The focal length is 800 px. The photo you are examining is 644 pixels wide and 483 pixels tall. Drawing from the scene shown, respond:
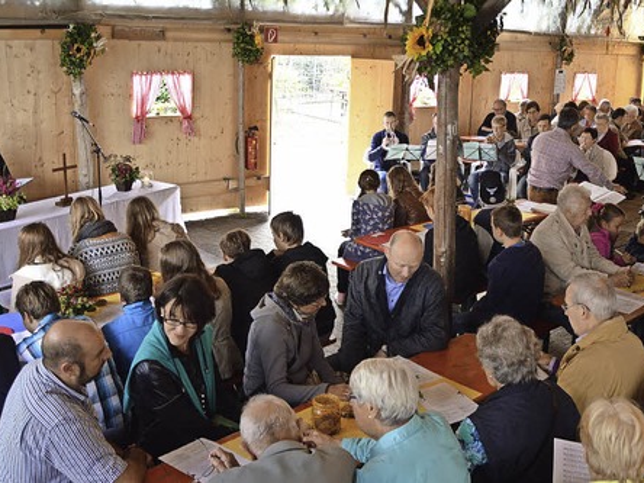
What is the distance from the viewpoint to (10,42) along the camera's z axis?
32.6ft

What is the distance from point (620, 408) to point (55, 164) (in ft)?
30.1

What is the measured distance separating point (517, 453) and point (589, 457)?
1.46 ft

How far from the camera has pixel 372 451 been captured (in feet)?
9.86

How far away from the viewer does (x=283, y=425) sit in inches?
117

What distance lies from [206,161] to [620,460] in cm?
1005

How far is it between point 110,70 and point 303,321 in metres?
7.64

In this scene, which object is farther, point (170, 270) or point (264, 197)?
point (264, 197)

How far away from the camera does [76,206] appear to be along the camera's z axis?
20.9 feet

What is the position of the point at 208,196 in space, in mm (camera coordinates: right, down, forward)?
(-1751, -694, 12387)

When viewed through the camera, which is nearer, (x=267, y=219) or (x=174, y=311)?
(x=174, y=311)

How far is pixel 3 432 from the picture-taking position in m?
3.22

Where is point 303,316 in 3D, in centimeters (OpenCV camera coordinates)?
(-10, 41, 433)

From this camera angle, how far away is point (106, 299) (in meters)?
5.78

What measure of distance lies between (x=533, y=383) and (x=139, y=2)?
902 centimetres

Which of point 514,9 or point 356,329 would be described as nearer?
point 356,329

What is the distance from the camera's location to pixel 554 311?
19.2 ft

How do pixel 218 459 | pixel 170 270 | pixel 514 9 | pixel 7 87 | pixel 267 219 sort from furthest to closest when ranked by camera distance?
1. pixel 514 9
2. pixel 267 219
3. pixel 7 87
4. pixel 170 270
5. pixel 218 459

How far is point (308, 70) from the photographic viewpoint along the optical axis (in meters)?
22.0

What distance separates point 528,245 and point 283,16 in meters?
7.72

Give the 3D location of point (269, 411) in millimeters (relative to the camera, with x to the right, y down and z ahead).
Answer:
(-198, 636, 2998)

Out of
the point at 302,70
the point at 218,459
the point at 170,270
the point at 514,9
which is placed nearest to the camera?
the point at 218,459

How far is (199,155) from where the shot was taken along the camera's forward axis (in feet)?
39.7
